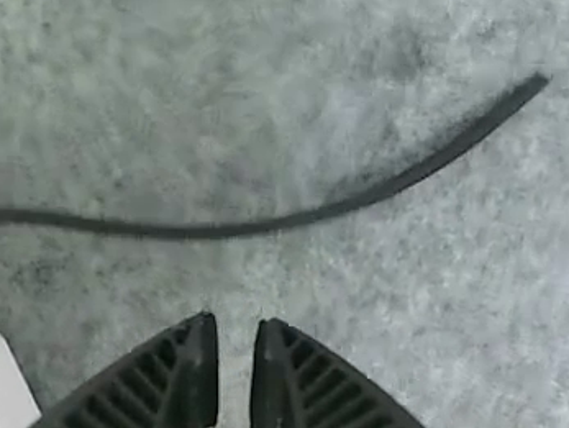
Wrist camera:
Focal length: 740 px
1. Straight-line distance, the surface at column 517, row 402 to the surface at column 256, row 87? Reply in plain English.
Between the surface at column 517, row 402 and the surface at column 256, row 87, the distance is 92 mm.
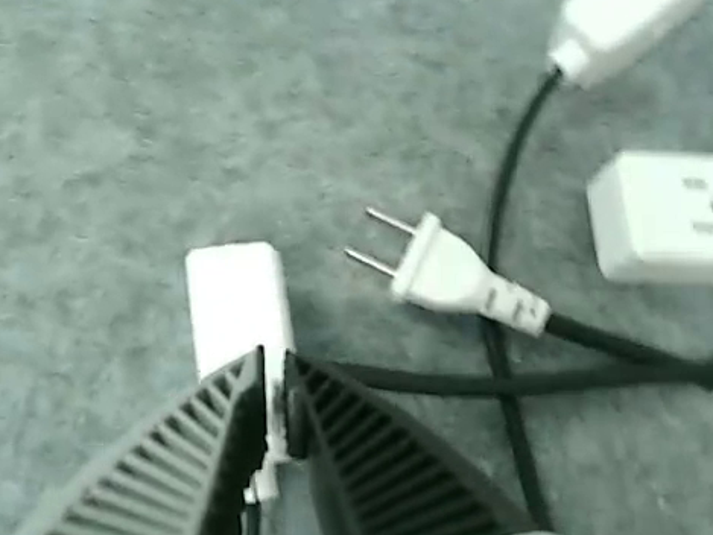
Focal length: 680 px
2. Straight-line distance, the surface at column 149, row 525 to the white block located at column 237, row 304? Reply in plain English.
Between the surface at column 149, row 525 and the white block located at column 237, row 304, the distance is 77 mm.
